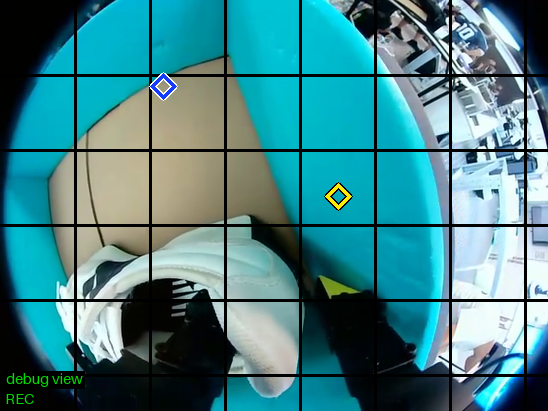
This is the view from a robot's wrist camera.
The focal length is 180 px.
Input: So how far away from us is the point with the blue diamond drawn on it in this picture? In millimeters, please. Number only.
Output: 127
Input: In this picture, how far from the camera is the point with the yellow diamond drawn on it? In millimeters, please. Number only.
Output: 71
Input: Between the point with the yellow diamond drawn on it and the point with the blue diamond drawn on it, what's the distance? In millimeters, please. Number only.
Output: 211
